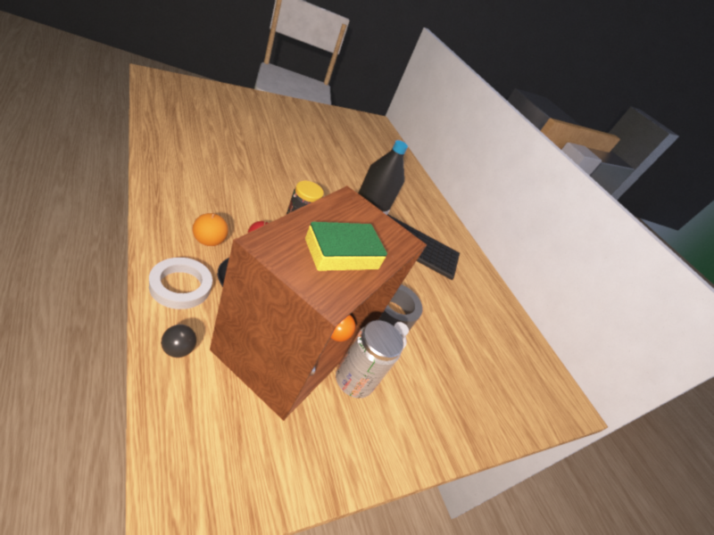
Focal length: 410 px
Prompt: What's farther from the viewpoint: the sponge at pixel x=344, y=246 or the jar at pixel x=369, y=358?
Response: The jar

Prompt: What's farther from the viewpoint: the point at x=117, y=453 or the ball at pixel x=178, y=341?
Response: The point at x=117, y=453

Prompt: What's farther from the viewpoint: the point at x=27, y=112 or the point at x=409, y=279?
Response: The point at x=27, y=112

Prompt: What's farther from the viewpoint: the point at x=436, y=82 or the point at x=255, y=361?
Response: The point at x=436, y=82

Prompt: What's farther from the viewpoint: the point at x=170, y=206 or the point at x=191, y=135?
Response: The point at x=191, y=135

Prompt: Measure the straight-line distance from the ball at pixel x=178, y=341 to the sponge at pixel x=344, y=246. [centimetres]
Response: 32.8 centimetres

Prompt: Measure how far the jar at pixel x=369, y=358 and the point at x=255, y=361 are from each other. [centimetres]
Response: 18.7 centimetres

